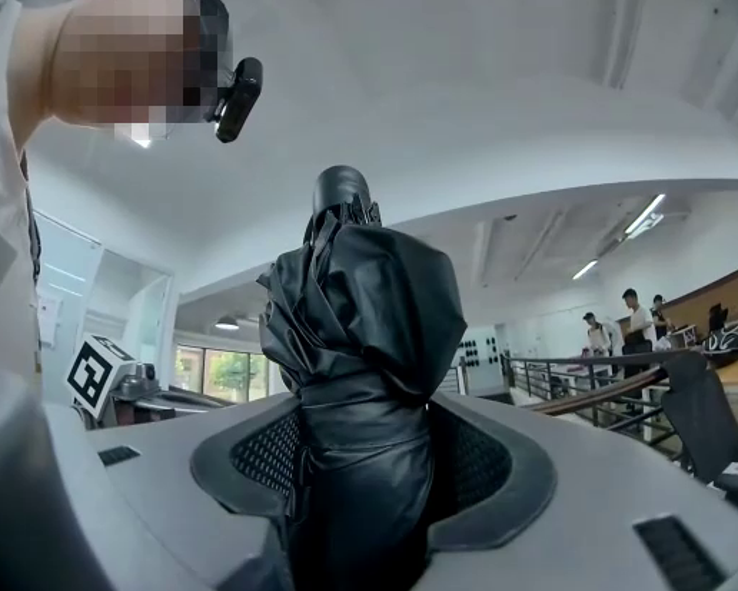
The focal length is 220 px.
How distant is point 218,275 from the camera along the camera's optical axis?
200.2cm

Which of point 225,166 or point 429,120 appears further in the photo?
point 225,166

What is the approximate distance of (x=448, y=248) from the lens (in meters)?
4.565

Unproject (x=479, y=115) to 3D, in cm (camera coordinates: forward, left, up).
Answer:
(134.1, -92.2, 151.2)

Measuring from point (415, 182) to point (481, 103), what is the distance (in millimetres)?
1118

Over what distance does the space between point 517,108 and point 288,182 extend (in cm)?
226.3

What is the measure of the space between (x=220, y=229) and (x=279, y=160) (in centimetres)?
108.2

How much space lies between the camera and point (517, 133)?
1.178 meters

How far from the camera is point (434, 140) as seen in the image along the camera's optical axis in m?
1.433

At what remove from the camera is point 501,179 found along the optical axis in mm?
1146

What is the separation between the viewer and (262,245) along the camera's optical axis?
1.821m

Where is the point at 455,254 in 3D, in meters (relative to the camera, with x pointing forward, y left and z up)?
(4.795, -2.038, 0.969)

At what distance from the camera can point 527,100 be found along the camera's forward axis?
1.198 metres

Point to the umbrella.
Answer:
[361,334]

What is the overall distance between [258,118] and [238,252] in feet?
5.017

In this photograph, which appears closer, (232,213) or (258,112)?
(258,112)

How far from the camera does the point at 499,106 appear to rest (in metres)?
1.288

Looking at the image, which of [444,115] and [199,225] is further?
[199,225]
